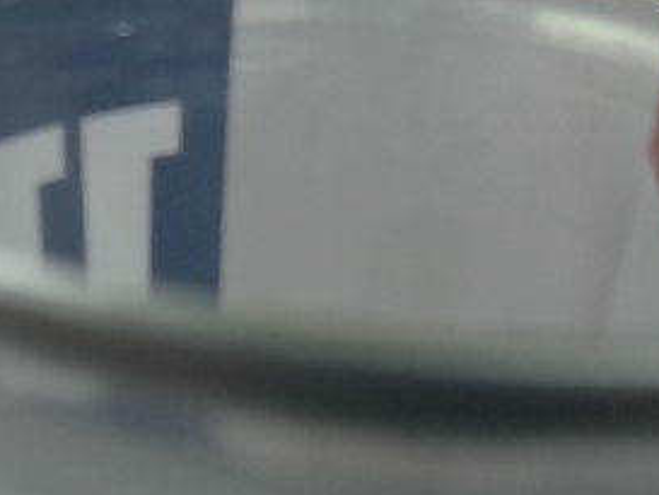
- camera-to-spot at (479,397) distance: 81 millimetres
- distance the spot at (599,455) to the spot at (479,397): 11 millimetres
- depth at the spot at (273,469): 81 millimetres
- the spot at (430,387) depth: 80 millimetres
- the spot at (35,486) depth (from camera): 86 millimetres
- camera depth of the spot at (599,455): 85 millimetres
